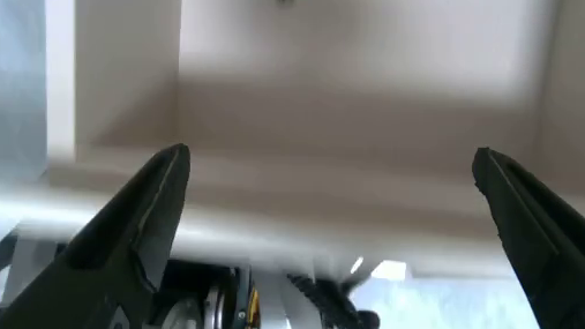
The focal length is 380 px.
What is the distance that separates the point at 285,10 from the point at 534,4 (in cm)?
21.8

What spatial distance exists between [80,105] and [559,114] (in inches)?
14.04

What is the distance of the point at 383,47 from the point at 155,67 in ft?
0.651

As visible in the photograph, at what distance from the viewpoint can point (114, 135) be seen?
266mm

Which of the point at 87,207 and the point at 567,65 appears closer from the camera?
the point at 87,207

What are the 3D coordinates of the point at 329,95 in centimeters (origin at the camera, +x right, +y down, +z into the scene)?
(3.5, -6.4, 35.0)

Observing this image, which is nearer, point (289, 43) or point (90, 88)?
point (90, 88)

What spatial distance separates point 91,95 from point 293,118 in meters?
0.173

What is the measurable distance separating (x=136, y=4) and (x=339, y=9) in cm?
16.8

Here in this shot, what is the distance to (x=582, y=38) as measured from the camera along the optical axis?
28.5 centimetres

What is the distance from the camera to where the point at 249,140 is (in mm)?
363

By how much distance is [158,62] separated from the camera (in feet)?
1.054

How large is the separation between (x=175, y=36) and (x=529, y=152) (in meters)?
0.337

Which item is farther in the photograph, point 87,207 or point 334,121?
point 334,121

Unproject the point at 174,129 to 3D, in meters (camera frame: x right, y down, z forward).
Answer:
(-0.112, -0.033, 0.367)

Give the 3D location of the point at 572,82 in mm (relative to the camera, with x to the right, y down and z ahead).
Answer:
(224, -66, 292)

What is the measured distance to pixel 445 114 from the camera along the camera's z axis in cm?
33.9

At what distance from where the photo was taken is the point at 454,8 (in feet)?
1.068

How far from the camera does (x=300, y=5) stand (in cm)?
34.1

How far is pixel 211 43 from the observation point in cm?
35.4

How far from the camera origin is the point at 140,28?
286 mm
